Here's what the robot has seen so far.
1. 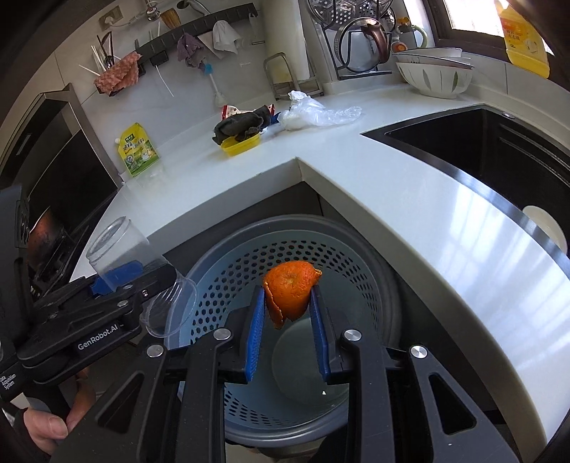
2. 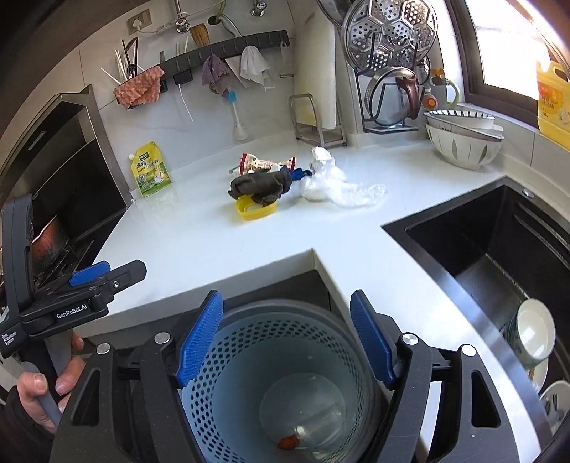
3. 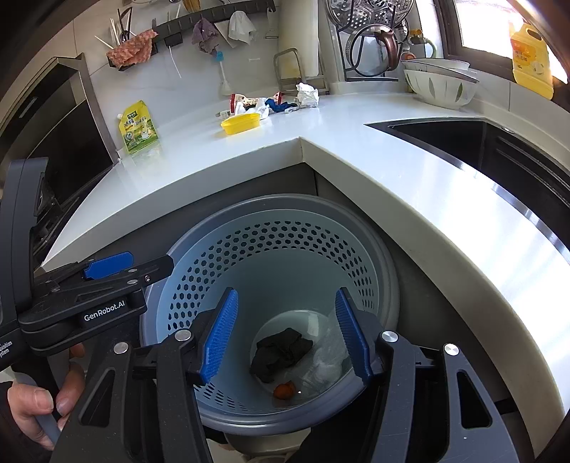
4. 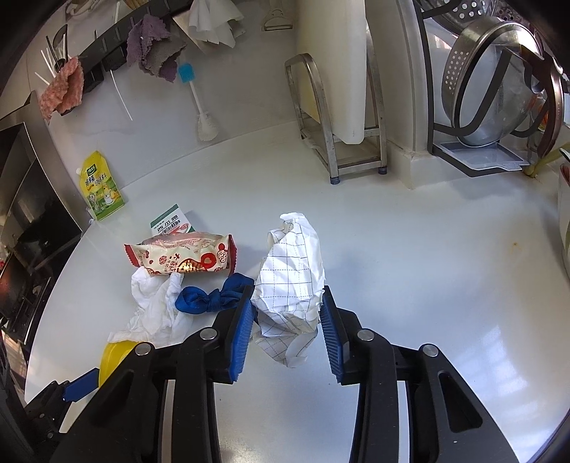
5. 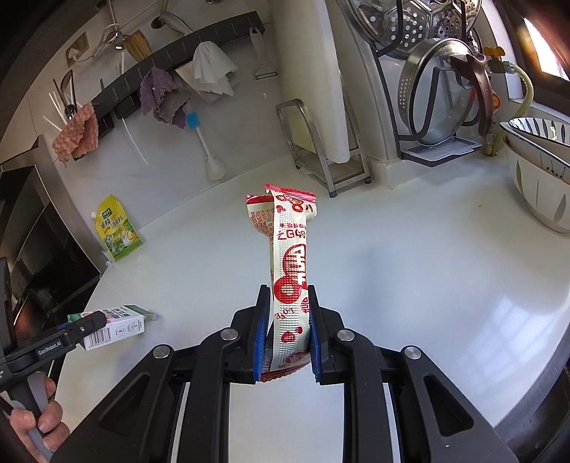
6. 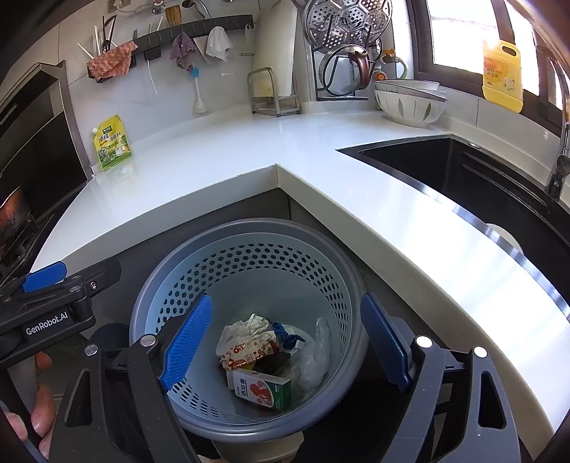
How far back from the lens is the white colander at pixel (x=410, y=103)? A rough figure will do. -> Approximately 376 mm
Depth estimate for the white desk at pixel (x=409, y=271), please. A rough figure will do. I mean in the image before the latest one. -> Approximately 191 mm
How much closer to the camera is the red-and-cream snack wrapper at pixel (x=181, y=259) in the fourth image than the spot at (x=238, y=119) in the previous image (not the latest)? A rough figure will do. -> 263 mm
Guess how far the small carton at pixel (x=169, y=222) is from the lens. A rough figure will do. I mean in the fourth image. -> Approximately 254 mm
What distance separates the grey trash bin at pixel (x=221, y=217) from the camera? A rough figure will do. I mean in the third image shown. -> Approximately 284 mm
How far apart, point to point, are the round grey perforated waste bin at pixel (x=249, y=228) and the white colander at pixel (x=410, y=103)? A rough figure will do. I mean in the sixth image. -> Approximately 464 mm
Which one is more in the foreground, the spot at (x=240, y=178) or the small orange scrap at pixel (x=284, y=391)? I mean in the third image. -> The spot at (x=240, y=178)
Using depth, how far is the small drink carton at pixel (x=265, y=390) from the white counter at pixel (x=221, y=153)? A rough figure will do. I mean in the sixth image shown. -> Approximately 401 mm
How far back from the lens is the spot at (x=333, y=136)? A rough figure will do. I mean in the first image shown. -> Approximately 275 mm
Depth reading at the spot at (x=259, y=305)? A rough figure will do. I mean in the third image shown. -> Approximately 407 mm
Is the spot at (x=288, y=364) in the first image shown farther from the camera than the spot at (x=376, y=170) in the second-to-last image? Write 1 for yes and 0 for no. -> 1
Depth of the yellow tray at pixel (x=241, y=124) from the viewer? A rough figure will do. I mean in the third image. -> Approximately 322 mm
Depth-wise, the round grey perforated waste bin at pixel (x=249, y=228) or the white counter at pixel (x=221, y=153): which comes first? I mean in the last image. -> The round grey perforated waste bin
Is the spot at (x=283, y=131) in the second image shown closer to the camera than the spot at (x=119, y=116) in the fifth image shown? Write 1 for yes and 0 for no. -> 0
